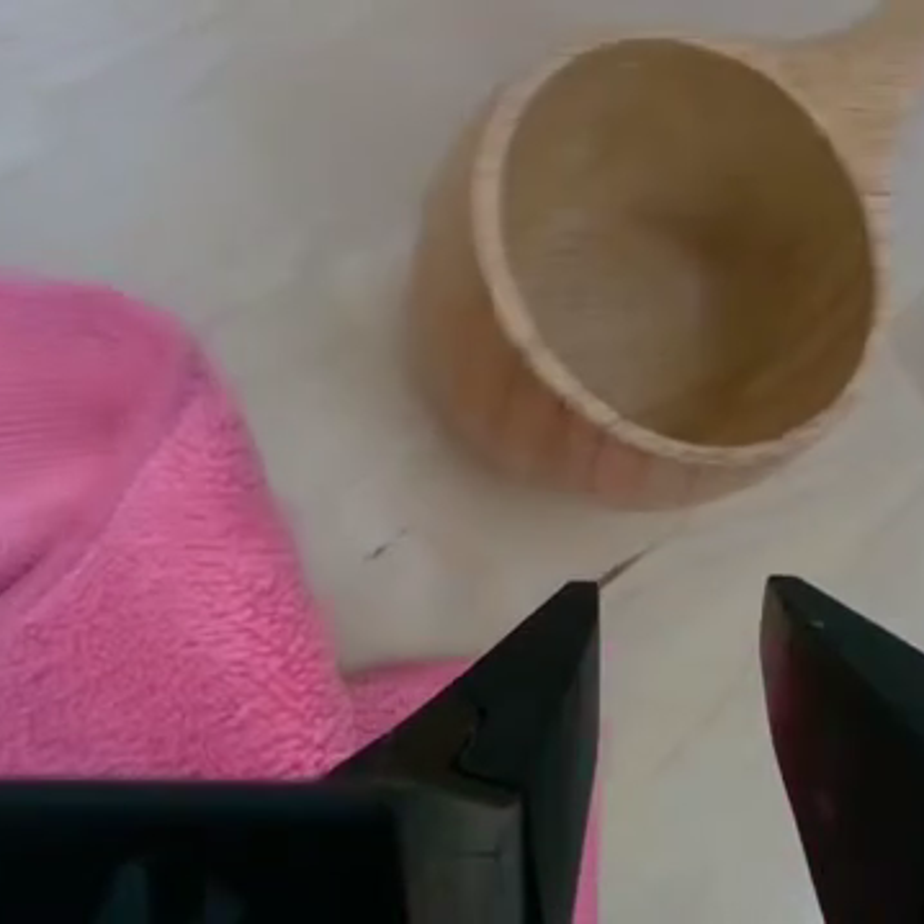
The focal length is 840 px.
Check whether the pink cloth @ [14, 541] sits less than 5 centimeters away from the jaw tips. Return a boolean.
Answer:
False
